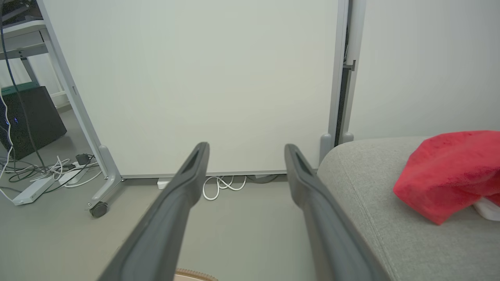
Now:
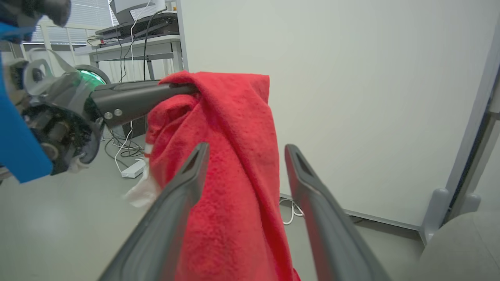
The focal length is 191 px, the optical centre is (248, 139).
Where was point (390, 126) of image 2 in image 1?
[278, 89]
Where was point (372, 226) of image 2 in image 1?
[286, 179]
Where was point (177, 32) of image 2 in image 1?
[40, 17]
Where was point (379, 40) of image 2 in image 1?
[251, 11]
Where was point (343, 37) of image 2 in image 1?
[220, 9]
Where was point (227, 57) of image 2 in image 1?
[107, 39]
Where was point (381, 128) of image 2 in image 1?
[271, 92]
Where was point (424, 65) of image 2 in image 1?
[292, 31]
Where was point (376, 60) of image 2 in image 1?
[253, 30]
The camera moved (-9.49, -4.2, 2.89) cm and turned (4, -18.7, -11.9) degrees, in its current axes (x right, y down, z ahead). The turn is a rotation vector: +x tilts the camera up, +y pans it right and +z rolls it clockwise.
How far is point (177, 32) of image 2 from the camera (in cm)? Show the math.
In image 1: (40, 17)
Lens distortion: too large to triangulate
Depth ≈ 98.1 cm
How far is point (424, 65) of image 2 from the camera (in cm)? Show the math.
In image 1: (292, 31)
Lens distortion: too large to triangulate
Depth ≈ 48.5 cm
